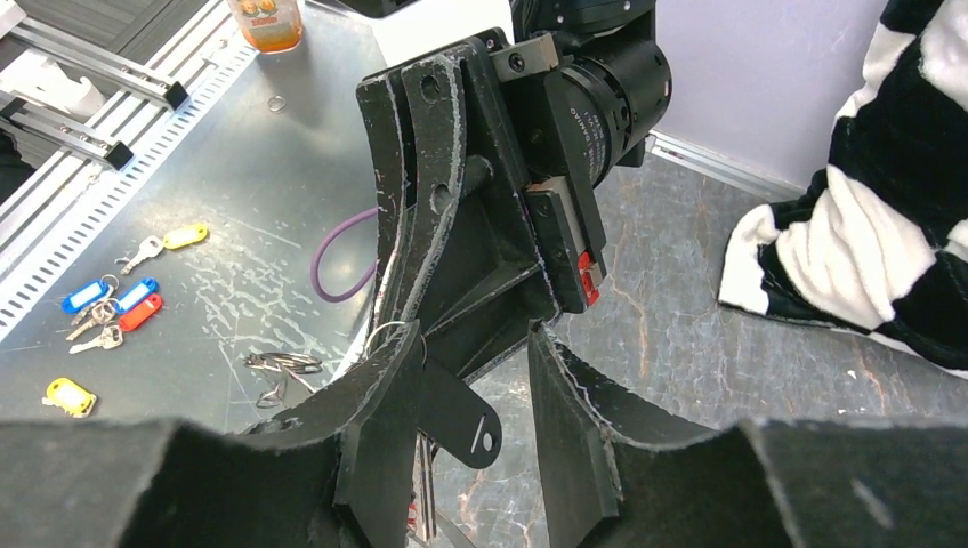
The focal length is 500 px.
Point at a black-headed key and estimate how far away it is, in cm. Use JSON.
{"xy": [462, 420], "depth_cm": 16.5}
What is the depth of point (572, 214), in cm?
17.1
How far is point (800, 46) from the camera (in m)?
0.531
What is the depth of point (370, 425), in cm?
7.7
